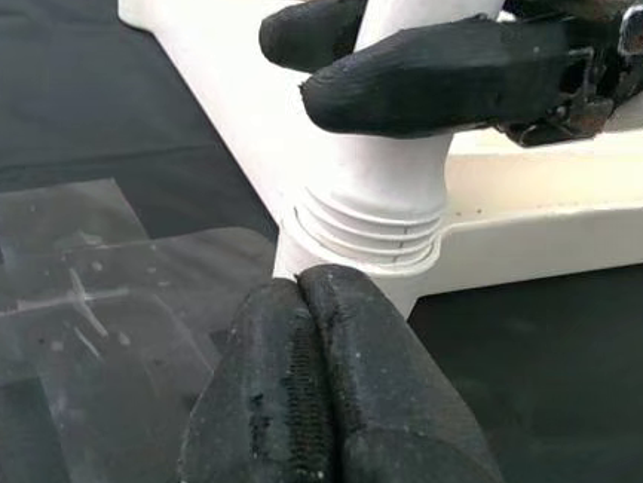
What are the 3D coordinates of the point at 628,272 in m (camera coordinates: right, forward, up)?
(0.140, 0.290, -0.014)

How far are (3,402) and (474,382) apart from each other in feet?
0.462

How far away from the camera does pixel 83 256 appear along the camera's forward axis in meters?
0.218

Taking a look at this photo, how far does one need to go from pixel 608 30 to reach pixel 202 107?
231mm

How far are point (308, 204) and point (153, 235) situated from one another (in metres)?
0.089

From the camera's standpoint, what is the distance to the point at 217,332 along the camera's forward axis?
0.195 m

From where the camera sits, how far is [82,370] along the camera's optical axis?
0.173m

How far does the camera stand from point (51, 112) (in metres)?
0.308

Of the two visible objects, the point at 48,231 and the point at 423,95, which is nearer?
the point at 423,95

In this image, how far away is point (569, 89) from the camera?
0.159 m

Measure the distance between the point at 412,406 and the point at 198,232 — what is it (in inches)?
7.51

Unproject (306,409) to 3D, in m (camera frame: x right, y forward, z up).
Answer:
(-0.002, 0.064, -0.018)

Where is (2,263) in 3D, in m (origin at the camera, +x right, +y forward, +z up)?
(-0.111, 0.202, -0.008)

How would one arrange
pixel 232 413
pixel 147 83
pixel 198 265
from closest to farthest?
pixel 232 413 < pixel 198 265 < pixel 147 83

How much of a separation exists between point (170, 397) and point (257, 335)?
0.367 feet

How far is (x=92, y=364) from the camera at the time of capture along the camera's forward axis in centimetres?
17.6

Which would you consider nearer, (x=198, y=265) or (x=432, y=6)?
(x=432, y=6)

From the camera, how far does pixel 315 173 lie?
0.171 meters

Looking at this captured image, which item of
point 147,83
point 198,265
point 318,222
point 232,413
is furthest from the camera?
point 147,83

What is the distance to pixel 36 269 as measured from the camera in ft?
0.671

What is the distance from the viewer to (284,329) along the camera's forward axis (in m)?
0.074

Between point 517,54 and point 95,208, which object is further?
point 95,208

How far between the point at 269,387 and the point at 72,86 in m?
0.322
